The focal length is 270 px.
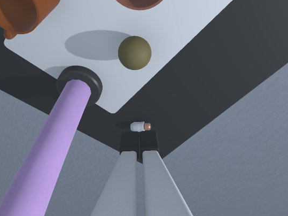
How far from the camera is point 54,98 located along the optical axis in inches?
22.88

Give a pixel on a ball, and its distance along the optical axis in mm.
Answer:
[134, 53], 425 mm

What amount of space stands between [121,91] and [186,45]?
6.47 inches

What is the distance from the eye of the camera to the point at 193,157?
1984 mm

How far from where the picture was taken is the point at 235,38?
44.6 cm

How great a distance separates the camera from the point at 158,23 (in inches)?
17.47

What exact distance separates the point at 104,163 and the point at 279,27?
189.3cm

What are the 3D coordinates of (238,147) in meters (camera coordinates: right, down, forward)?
(0.651, 0.276, 1.861)

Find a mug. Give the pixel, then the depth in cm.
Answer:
(19, 4), 42.8 cm

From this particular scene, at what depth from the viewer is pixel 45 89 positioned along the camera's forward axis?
22.27 inches

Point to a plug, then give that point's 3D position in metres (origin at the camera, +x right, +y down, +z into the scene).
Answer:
(140, 126), at (-0.008, 0.040, 0.582)

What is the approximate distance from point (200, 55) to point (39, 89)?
33.8cm

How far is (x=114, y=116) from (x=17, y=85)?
216 mm

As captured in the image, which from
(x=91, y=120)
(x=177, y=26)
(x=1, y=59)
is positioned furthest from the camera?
(x=91, y=120)

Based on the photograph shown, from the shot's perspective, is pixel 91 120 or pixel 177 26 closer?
pixel 177 26

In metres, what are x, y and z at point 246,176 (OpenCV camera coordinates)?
(0.786, 0.526, 2.060)

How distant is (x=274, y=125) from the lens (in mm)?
1688

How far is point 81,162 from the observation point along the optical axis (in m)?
2.180

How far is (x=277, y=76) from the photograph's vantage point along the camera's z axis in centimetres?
145.9
